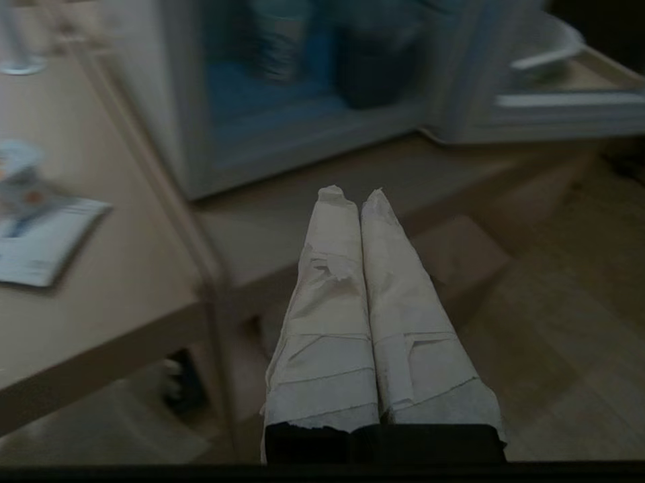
- Of the spot at pixel (99, 174) and the spot at pixel (113, 298), which lies nearer to the camera?
- The spot at pixel (113, 298).
- Give the depth of the spot at pixel (141, 349) relative to the camera.
- 42.7 cm.
- Where along the depth axis is the spot at pixel (98, 196), counting from the camera?
- 48.6 cm.
- Please tell me the depth of the spot at pixel (342, 36) as seen from the camera.
- 52.1 cm.
- Would you say the spot at pixel (306, 168) lies more than 100 cm from where the camera is?
- Nope.
